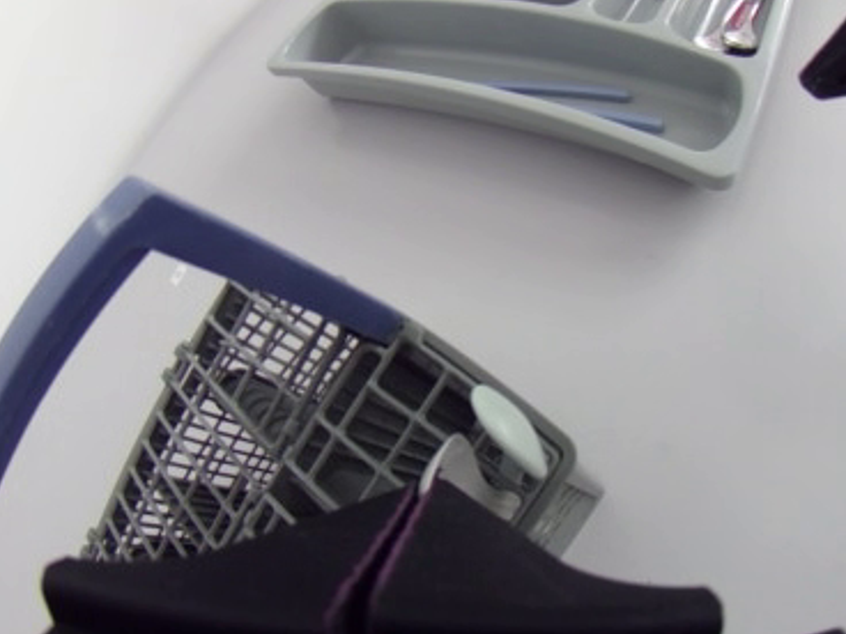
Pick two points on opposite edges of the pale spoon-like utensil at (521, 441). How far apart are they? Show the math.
Physical size ≈ 2.6 cm
Edge pixels: (472, 389), (549, 471)
Apparent size = √((549 - 472)² + (471 - 389)²) = 112 px
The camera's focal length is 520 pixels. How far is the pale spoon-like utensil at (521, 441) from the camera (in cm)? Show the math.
Depth = focal length × physical size / apparent size = 520 × 2.6 / 112 = 12.1 cm
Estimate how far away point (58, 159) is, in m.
0.469
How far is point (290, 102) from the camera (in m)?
0.426
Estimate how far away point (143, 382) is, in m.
0.387
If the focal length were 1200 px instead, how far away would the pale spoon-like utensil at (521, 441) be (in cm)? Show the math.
Depth = focal length × physical size / apparent size = 1200 × 2.6 / 112 = 27.9 cm
